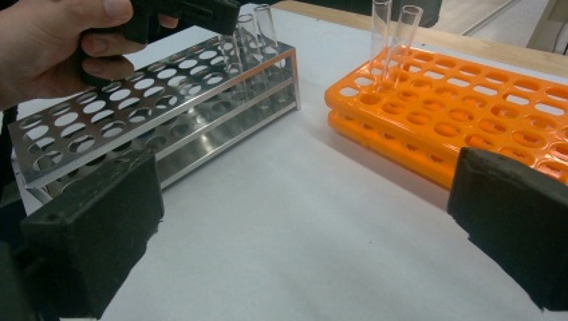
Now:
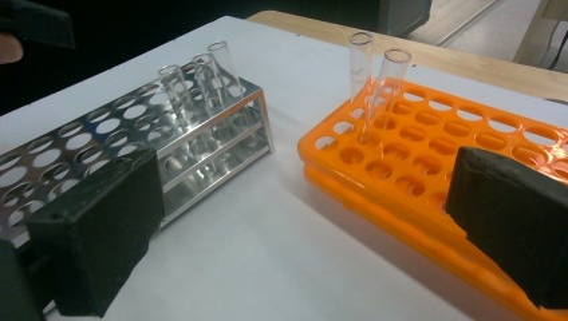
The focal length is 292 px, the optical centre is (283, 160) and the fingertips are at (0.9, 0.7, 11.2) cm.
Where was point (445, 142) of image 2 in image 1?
[448, 89]
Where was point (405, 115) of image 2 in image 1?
[415, 72]
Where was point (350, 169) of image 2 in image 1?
[369, 108]
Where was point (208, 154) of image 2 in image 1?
[247, 101]
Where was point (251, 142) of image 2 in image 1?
[280, 98]
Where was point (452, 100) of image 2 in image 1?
[454, 61]
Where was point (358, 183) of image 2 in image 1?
[376, 118]
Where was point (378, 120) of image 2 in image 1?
[391, 76]
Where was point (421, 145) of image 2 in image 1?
[428, 91]
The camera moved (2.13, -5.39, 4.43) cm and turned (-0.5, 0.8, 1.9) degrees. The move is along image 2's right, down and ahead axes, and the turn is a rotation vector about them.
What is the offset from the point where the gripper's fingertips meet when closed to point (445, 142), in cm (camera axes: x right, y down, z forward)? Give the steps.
Match in image 1: (448, 89)
Lens distortion: small
With the camera's turn undone = (448, 89) rotated by (0.5, -0.8, -1.9) degrees = (441, 82)
Parallax in y = 82 - 142 = -60 px
Pixels from centre = 82 - 160 = -78 px
Depth = (focal length * move down - pixels from centre * move ahead) / parallax = (292 * (-5.39) - (-78) * 4.43) / (-60) = (-1573.88 - (-345.54)) / (-60) = -1228.34 / (-60) = 20.5 cm
Right of the camera = (x - centre x) * depth / focal length = (445 - 283) * 20.5 / 292 = 11.4 cm
Down from the camera = (y - centre y) * depth / focal length = (142 - 160) * 20.5 / 292 = -1.3 cm
From the fingertips = (right, down, depth) - fingertips = (11.4, -1.3, 20.5) - (0.9, 0.7, 11.2) = (10.5, -2.0, 9.3) cm
Would the fingertips close on that exact spot? no
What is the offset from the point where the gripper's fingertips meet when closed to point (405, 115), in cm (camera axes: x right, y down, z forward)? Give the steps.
Match in image 1: (415, 72)
Lens distortion: small
With the camera's turn undone = (415, 72) rotated by (0.5, -0.8, -1.9) degrees = (407, 66)
Parallax in y = 66 - 115 = -49 px
Pixels from centre = 66 - 160 = -94 px
Depth = (focal length * move down - pixels from centre * move ahead) / parallax = (292 * (-5.39) - (-94) * 4.43) / (-49) = (-1573.88 - (-416.42)) / (-49) = -1157.46 / (-49) = 23.6 cm
Right of the camera = (x - centre x) * depth / focal length = (405 - 283) * 23.6 / 292 = 9.9 cm
Down from the camera = (y - centre y) * depth / focal length = (115 - 160) * 23.6 / 292 = -3.6 cm
From the fingertips = (right, down, depth) - fingertips = (9.9, -3.6, 23.6) - (0.9, 0.7, 11.2) = (9.0, -4.3, 12.4) cm
Would the fingertips close on that exact spot? no
